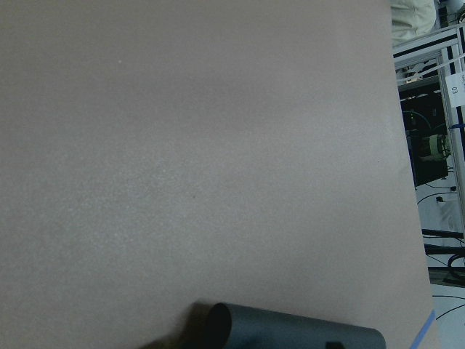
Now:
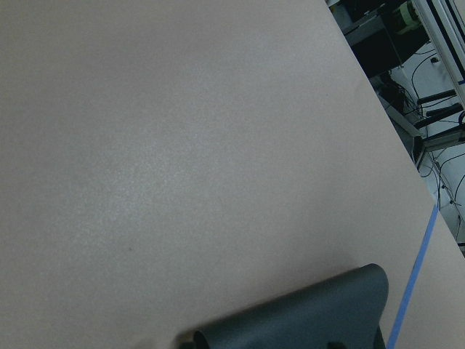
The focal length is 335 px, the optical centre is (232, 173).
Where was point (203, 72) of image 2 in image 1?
[296, 88]
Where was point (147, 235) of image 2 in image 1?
[207, 196]
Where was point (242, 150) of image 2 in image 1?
[302, 168]
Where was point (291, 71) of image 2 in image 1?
[357, 127]
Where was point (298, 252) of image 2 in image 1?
[315, 288]
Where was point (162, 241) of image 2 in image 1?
[215, 209]
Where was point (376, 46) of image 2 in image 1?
hidden
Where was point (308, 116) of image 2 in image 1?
[358, 171]
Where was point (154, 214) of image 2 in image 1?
[218, 181]
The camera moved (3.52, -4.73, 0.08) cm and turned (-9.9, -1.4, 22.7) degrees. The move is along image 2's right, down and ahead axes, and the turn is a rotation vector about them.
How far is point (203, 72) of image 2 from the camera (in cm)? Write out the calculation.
Match in image 1: (296, 88)
Lens distortion: small
Corrected for the turn = (296, 88) rotated by (9.9, 1.4, -22.7) degrees = (257, 2)
Parallax in y = 2 - 72 = -70 px
Pixels from centre = 2 - 173 = -171 px
Depth = (focal length · move down - pixels from centre · move ahead) / parallax = (335 · (-4.73) - (-171) · 0.08) / (-70) = (-1584.55 - (-13.68)) / (-70) = -1570.87 / (-70) = 22.4 cm
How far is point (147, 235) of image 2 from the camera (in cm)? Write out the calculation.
Match in image 1: (207, 196)
Lens distortion: small
Corrected for the turn = (207, 196) rotated by (9.9, 1.4, -22.7) degrees = (214, 146)
Parallax in y = 146 - 235 = -89 px
Pixels from centre = 146 - 173 = -27 px
Depth = (focal length · move down - pixels from centre · move ahead) / parallax = (335 · (-4.73) - (-27) · 0.08) / (-89) = (-1584.55 - (-2.16)) / (-89) = -1582.39 / (-89) = 17.8 cm
